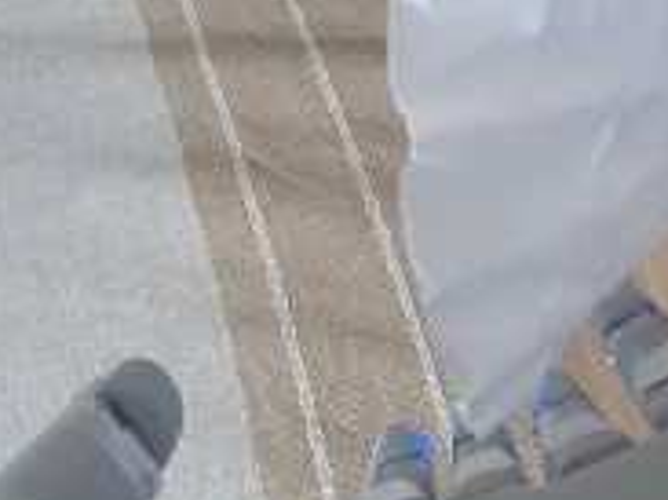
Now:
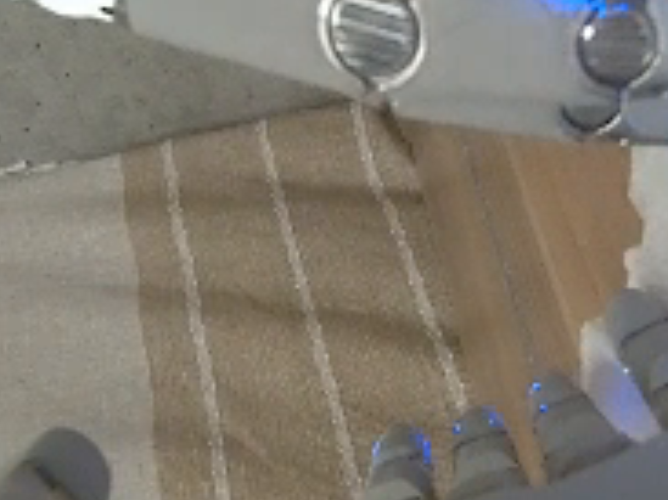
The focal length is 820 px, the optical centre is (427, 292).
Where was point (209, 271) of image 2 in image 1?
[211, 18]
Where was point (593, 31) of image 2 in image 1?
out of view
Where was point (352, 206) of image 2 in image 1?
out of view
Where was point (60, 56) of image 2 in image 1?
out of view
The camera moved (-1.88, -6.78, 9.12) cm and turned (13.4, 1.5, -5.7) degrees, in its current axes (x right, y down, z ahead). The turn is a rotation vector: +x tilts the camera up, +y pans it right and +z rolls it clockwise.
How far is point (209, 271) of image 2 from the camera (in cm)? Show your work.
Same point in image 1: (211, 18)
Lens distortion: small, but non-square pixels can throw off triangulation
Estimated depth ≈ 85.8 cm
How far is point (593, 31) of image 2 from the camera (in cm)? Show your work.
Same point in image 1: out of view, so can't triangulate
Estimated depth ≈ 10.9 cm
